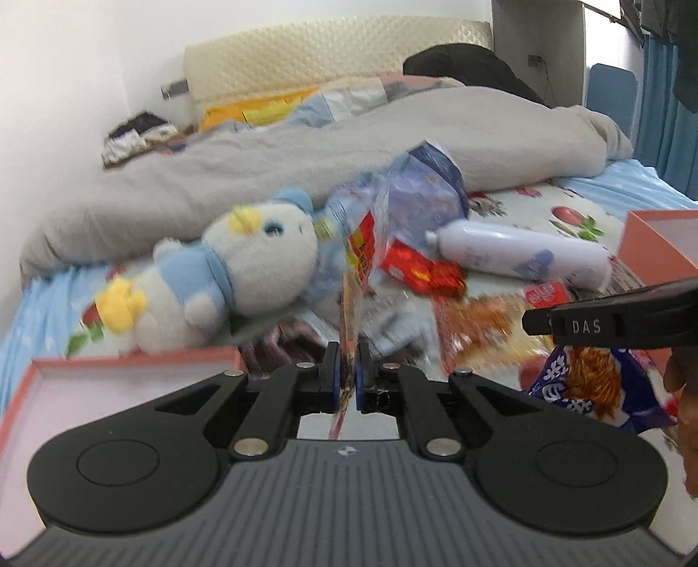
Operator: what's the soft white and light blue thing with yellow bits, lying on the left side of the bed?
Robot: It's a plush toy.
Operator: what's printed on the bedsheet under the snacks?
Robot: red strawberries with green leaves
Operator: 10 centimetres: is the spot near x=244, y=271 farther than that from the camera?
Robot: yes
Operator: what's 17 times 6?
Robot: 17 times 6 is 102.
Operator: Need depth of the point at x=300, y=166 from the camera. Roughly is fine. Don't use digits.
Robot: fifty-one centimetres
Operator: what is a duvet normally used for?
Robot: It's used to keep you warm while you sleep.
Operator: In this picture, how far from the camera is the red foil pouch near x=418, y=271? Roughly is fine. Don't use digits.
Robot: thirty-six centimetres
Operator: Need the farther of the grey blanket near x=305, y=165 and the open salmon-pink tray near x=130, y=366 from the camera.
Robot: the grey blanket
